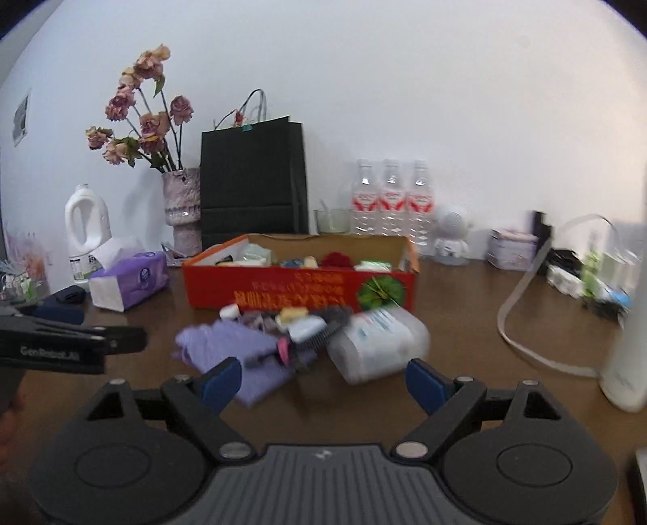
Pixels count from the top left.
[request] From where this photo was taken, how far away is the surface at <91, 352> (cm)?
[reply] 12.7 centimetres
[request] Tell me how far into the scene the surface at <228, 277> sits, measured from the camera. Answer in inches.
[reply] 15.5 inches
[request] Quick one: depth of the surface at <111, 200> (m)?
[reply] 0.915 metres
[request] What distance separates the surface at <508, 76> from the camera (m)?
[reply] 0.483 metres
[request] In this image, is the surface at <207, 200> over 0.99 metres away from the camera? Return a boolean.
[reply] false
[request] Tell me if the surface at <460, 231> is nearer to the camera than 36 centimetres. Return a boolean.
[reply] false
